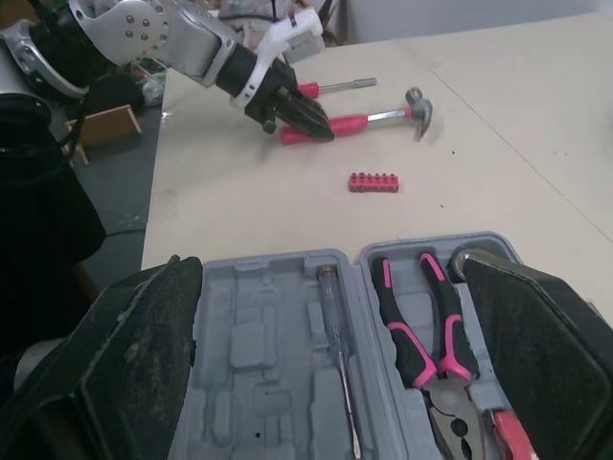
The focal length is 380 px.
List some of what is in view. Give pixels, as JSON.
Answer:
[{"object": "pink screwdriver", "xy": [336, 88]}]

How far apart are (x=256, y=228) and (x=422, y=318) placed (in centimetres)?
16.8

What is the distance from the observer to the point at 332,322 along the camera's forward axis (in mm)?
261

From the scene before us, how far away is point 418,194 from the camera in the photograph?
0.373 meters

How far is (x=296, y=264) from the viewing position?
0.962 ft

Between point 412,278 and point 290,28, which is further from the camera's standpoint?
point 290,28

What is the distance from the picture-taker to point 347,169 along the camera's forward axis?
1.322ft

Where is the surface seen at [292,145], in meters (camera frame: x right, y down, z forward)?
(-0.016, -0.103, 0.438)

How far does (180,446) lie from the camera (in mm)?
213

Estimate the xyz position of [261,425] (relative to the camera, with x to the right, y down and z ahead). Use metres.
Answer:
(-0.026, 0.113, 0.218)

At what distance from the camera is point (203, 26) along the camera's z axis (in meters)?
0.328

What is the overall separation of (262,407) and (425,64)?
561mm

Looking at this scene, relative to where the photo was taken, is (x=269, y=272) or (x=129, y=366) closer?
(x=129, y=366)

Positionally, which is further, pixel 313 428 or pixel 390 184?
pixel 390 184

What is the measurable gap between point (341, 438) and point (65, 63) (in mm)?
353

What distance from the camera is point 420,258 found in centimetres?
28.6

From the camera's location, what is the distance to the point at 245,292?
0.285 metres

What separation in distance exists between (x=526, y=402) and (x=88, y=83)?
391 millimetres
